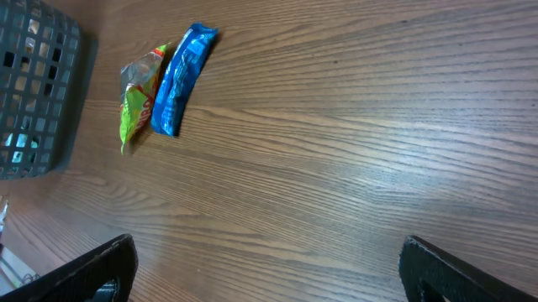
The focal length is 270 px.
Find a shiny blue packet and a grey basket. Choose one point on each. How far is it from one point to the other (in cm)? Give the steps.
Shiny blue packet: at (183, 70), depth ≈ 42.4 cm
Grey basket: at (47, 49), depth ≈ 52.0 cm
Offset across the image ≈ 30.1 cm
Depth offset = 52.0 - 42.4 = 9.6 cm
Distance = sqrt(offset across the image^2 + depth offset^2) = sqrt(30.1^2 + 9.6^2) = 31.6 cm
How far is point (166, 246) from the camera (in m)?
0.442
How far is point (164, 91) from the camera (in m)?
0.429
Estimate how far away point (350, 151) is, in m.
0.315
